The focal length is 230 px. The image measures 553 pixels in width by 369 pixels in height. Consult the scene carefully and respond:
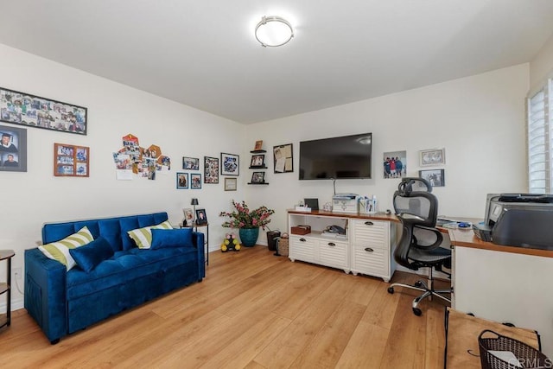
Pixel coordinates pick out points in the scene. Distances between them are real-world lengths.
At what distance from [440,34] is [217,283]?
3.42 meters

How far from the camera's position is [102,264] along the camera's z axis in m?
2.04

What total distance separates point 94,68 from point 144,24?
1205 mm

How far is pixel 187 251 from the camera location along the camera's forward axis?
8.83 ft

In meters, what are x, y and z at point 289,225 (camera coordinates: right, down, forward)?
(0.20, 0.66, 3.66)

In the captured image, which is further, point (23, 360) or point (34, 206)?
point (34, 206)

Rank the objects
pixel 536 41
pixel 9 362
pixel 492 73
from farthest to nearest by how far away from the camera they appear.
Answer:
pixel 492 73 → pixel 536 41 → pixel 9 362

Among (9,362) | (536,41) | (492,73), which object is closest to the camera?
(9,362)

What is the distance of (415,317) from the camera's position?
2051 mm

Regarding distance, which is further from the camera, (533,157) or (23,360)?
(533,157)

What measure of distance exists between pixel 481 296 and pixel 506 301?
0.40ft

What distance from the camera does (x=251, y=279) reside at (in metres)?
2.89

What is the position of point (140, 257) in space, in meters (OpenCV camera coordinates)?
(-1.38, 0.74, 2.30)

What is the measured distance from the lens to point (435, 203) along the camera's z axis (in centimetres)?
200

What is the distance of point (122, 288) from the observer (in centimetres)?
209

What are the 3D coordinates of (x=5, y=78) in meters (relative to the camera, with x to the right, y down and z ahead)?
(-2.59, -1.01, 2.17)

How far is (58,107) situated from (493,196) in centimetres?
423

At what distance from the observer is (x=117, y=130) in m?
2.93

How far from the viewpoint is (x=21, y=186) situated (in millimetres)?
2232

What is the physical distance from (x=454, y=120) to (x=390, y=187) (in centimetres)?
111

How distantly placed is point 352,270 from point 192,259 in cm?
208

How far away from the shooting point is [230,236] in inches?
165
